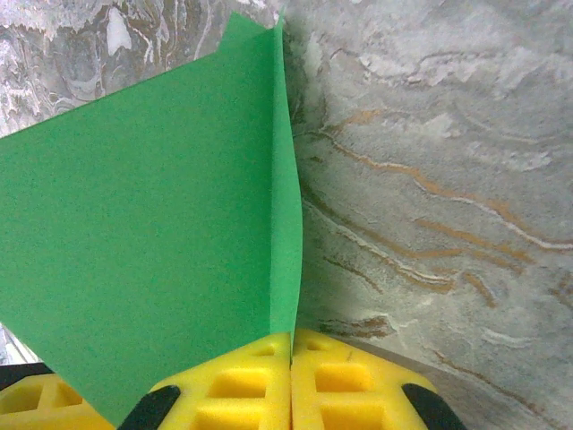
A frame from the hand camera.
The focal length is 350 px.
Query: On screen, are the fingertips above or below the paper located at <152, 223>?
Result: In the photo, the fingertips are below the paper located at <152, 223>.
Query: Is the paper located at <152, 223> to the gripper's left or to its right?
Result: To grasp the paper located at <152, 223>, the jaws have to slide left.
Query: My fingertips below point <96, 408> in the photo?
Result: No.
